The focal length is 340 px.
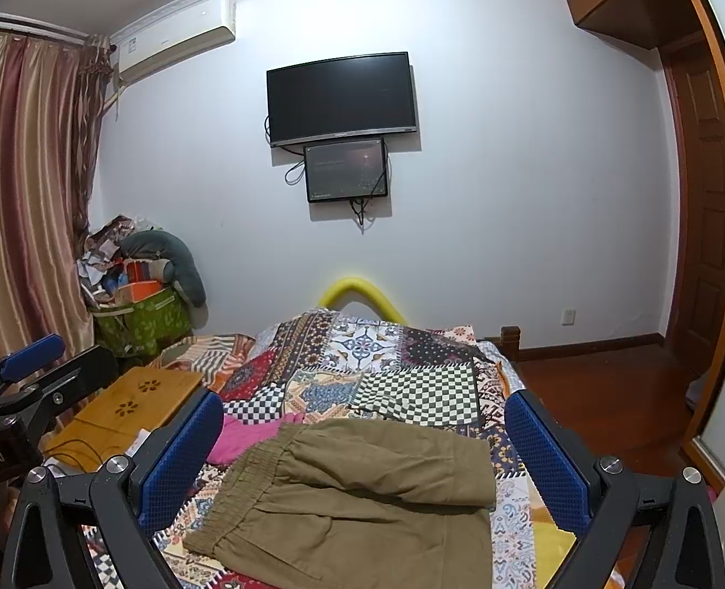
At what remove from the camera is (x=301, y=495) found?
406 mm

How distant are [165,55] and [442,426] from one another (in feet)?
7.632

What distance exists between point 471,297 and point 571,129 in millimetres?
1121

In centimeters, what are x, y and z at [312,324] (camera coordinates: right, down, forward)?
(-15.0, 8.9, 99.8)

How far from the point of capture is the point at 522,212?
1580 millimetres

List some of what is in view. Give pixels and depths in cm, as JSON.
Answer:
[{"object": "green bag", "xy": [147, 321], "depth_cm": 147.5}]

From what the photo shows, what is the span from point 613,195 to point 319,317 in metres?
1.762

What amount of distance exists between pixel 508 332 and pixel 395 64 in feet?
4.361

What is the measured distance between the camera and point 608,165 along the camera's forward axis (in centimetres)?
143.5

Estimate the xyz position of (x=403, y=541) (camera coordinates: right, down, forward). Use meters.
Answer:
(0.051, 0.304, 0.331)

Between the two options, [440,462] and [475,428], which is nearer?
[440,462]

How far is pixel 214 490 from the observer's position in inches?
16.56

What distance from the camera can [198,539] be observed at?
0.302 metres

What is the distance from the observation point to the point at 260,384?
0.803m

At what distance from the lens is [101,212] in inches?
69.37

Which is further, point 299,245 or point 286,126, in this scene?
point 299,245

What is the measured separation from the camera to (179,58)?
146.6 centimetres

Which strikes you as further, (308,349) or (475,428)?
(308,349)
